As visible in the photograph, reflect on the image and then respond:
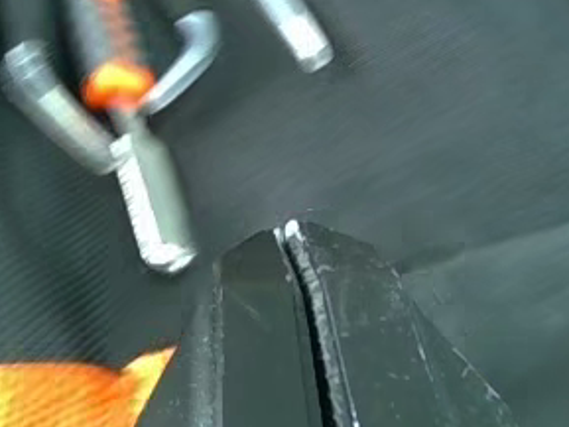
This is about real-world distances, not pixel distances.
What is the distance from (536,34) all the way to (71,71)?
0.283 ft

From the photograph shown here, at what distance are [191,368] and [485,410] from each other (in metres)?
0.025

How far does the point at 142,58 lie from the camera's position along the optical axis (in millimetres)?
134

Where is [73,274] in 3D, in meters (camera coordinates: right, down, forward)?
(-0.029, 0.008, 0.105)

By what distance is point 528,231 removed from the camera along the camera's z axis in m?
0.125

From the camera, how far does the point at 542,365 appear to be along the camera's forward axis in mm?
112

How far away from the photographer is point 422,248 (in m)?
0.123

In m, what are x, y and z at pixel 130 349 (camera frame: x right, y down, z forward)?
(-0.020, 0.018, 0.102)

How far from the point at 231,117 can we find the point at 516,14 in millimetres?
61

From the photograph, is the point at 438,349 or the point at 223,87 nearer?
the point at 438,349

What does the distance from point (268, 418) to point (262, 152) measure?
0.230 ft

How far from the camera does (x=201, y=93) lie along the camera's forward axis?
0.441 feet

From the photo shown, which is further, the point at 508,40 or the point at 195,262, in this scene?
the point at 508,40

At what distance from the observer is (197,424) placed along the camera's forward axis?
0.063 meters

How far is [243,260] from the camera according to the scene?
0.089 meters

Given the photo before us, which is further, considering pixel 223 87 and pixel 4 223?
pixel 223 87

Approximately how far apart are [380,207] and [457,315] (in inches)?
0.81

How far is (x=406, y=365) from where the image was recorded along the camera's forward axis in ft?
0.227

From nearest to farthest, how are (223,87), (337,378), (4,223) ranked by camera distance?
(337,378) < (4,223) < (223,87)

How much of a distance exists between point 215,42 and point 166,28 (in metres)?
0.010

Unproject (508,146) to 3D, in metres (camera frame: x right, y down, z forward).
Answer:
(0.037, -0.011, 0.133)

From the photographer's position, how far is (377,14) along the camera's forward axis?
14.8cm

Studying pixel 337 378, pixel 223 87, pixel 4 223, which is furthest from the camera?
pixel 223 87
